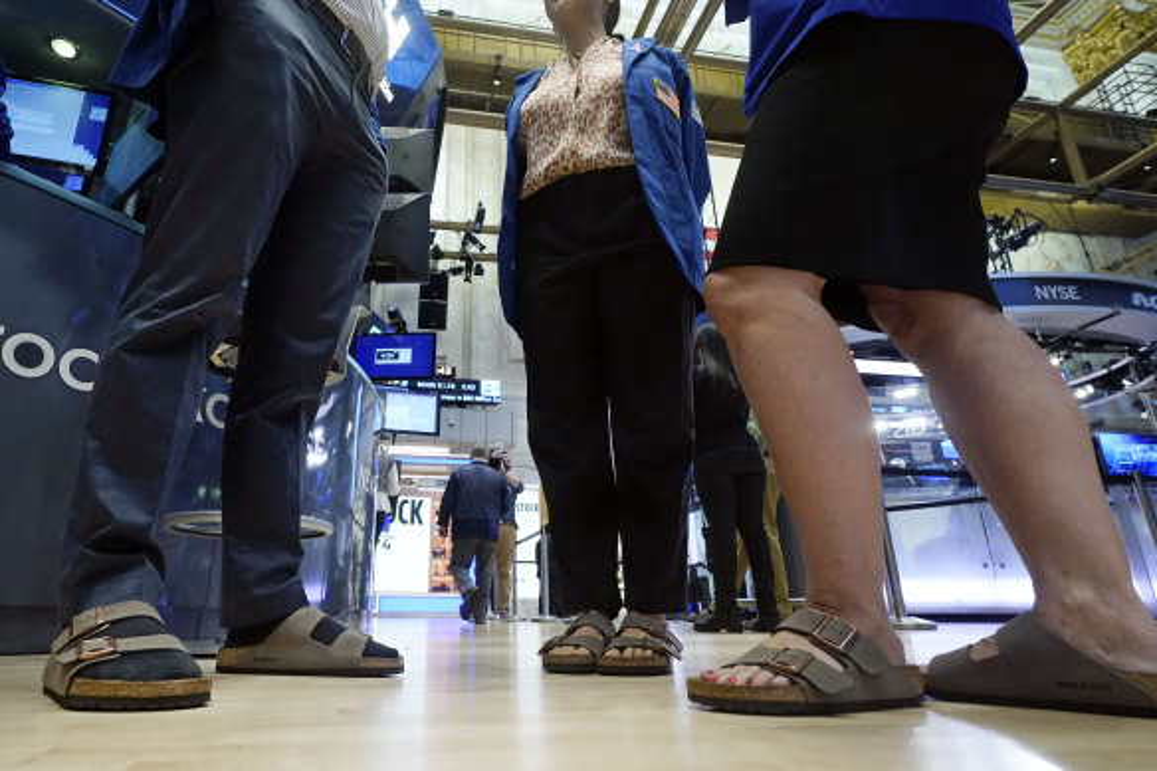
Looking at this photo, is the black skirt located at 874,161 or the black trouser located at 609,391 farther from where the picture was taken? The black trouser, by depth.
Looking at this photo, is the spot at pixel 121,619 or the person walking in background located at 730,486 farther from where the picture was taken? The person walking in background located at 730,486, by depth.
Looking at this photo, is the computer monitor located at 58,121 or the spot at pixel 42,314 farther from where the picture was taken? The computer monitor located at 58,121, by depth.
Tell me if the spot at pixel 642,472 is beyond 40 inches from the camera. Yes.
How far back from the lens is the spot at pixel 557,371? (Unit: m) Roughly 1.933 metres from the viewpoint.
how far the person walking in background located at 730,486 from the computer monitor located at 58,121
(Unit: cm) approx 300.7 centimetres
